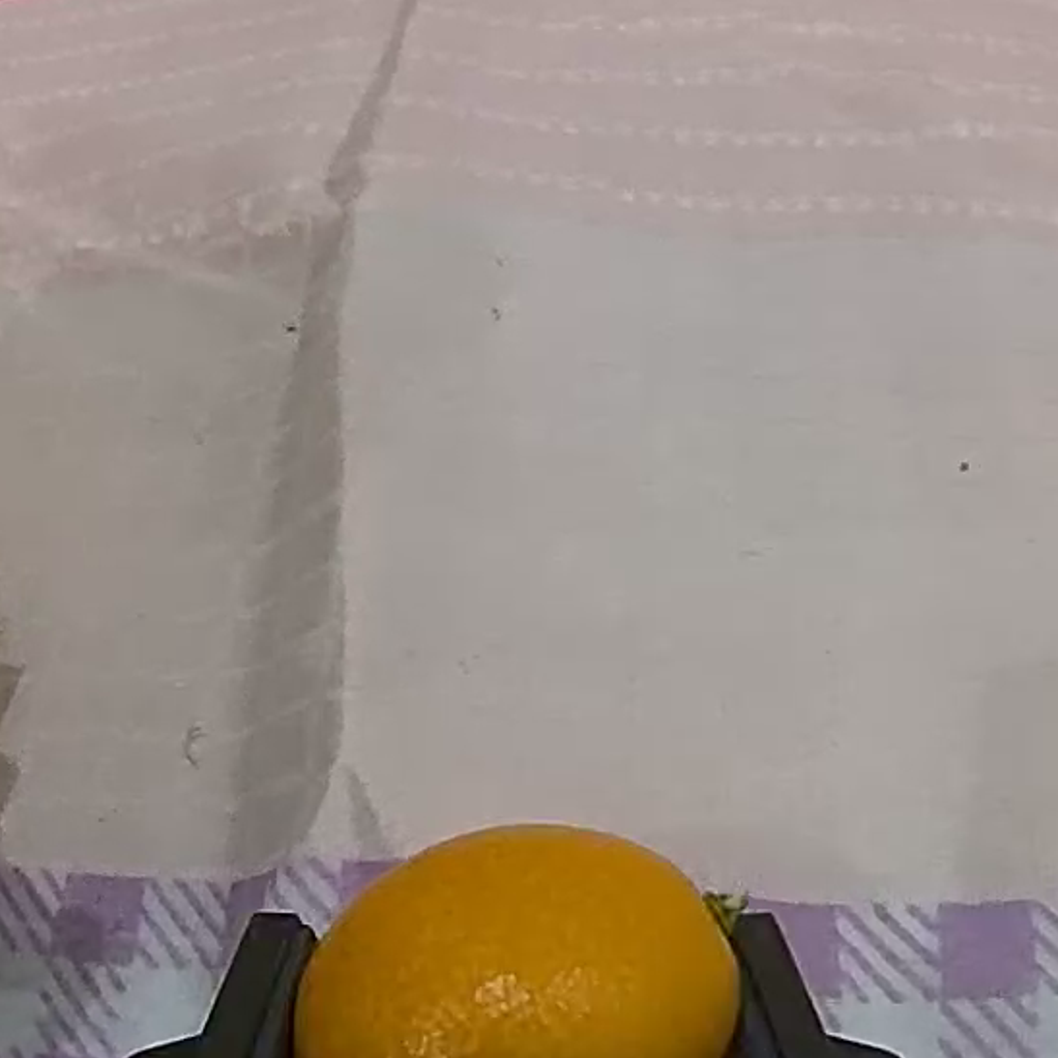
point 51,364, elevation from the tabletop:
0.00 m
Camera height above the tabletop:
0.15 m
